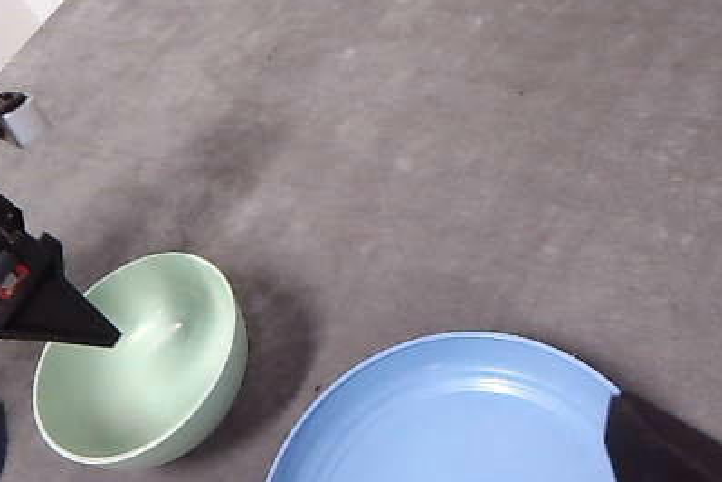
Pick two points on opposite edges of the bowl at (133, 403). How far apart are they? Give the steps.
Actual span ≈ 13.4 cm
Edges: (76, 461), (216, 270)
Apparent span = sqrt((216 - 76)^2 + (461 - 270)^2) = 237 px
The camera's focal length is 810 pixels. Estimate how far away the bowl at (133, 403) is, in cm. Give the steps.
Depth = focal length * actual span / apparent span = 810 * 13.4 / 237 = 45.8 cm
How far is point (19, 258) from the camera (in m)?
0.451
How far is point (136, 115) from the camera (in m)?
0.712
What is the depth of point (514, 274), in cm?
46.2
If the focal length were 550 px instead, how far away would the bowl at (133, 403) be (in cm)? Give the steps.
Depth = focal length * actual span / apparent span = 550 * 13.4 / 237 = 31.1 cm
